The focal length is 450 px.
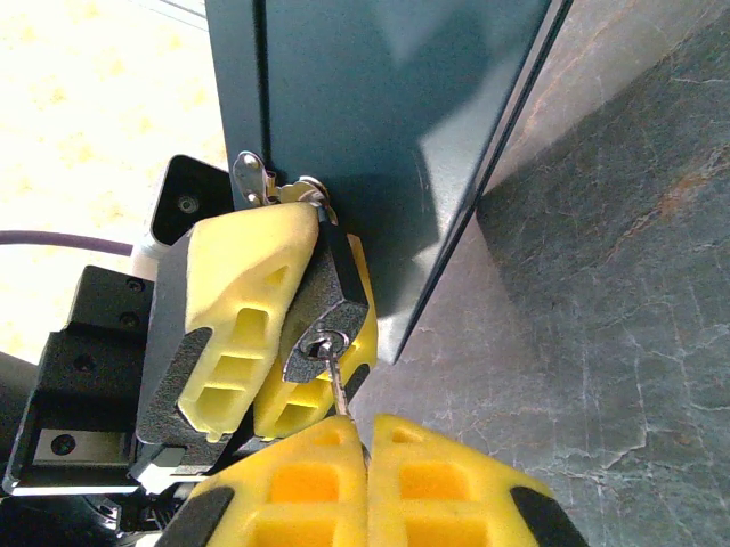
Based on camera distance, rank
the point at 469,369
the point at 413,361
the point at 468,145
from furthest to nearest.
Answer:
the point at 413,361 > the point at 469,369 > the point at 468,145

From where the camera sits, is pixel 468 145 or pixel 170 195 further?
pixel 170 195

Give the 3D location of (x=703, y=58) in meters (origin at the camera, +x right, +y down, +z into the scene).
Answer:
(0.106, -0.067, 0.141)

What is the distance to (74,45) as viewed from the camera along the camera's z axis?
2.157ft

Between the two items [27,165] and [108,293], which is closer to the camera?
[108,293]

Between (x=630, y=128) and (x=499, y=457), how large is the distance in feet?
0.454

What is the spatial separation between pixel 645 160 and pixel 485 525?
0.143 m

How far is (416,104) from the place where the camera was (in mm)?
90

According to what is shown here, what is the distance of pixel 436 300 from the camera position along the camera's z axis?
0.286 m

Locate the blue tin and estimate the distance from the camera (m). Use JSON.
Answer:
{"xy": [376, 125], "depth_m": 0.099}

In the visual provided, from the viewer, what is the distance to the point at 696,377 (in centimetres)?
11.6

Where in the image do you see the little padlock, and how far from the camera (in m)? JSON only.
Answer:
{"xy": [331, 299], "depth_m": 0.100}

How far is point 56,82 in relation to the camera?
2.121ft

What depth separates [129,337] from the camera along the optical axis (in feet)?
0.481

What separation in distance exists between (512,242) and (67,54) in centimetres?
74.2

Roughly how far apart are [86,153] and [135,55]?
0.172 meters

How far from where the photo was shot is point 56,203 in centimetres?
63.3

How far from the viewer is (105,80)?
2.182ft

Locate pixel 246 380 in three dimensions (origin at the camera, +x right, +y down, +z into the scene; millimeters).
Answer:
(-32, 29, 115)

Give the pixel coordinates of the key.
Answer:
(342,392)
